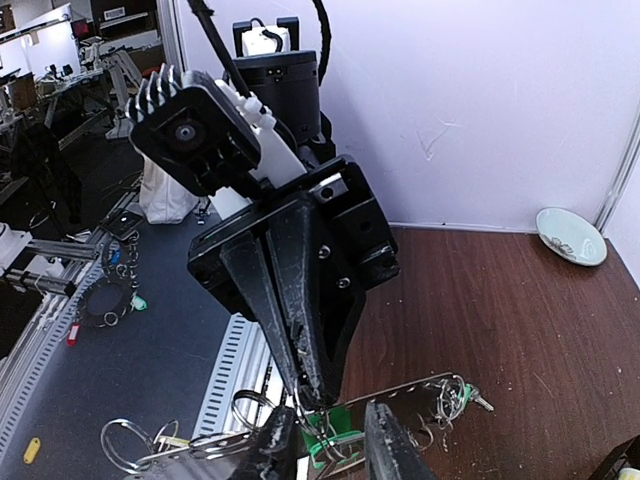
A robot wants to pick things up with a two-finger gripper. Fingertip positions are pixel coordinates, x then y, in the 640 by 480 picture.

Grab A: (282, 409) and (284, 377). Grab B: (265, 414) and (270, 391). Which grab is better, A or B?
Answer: B

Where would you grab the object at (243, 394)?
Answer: [[263, 418], [266, 385]]

